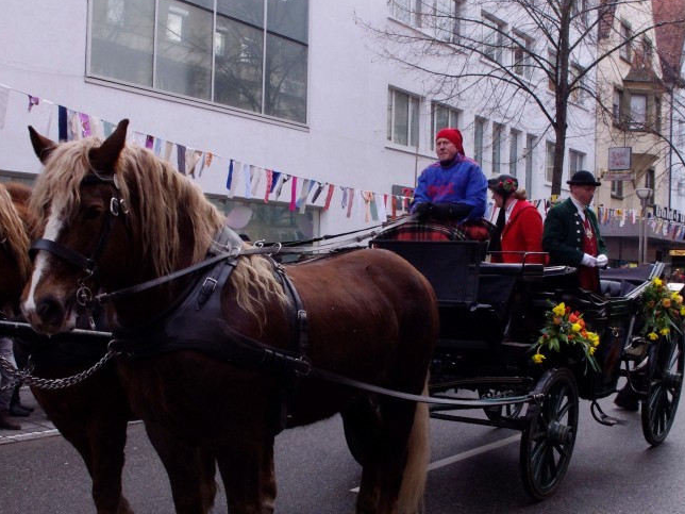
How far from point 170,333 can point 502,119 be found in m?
18.5

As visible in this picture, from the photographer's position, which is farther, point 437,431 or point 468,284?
point 437,431

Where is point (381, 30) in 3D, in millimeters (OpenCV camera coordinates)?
(881, -5161, 18003)

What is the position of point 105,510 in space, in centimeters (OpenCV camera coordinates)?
(-113, 120, 366)

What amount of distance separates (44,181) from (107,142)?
0.89ft

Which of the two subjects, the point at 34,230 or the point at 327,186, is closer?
the point at 34,230

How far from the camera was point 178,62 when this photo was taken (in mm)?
13383

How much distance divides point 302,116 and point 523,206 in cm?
1048

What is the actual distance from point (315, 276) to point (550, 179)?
75.2 ft

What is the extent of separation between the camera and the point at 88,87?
11861 millimetres

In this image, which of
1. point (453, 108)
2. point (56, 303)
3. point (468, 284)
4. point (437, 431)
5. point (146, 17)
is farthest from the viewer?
point (453, 108)

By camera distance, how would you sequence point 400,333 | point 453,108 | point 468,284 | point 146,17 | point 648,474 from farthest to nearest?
point 453,108, point 146,17, point 648,474, point 468,284, point 400,333

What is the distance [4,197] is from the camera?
3.63 metres

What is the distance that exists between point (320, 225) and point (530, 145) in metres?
10.1

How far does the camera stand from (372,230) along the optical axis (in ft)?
16.7

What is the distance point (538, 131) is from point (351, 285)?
844 inches

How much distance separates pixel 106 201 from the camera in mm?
2802

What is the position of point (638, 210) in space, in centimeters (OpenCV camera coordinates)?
(1219, -192, 3237)

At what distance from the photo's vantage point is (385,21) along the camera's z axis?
59.7 ft

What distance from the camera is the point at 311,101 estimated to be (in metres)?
16.2

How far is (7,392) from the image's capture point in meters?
7.24

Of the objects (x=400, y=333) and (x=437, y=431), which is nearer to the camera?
(x=400, y=333)

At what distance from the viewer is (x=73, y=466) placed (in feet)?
19.0
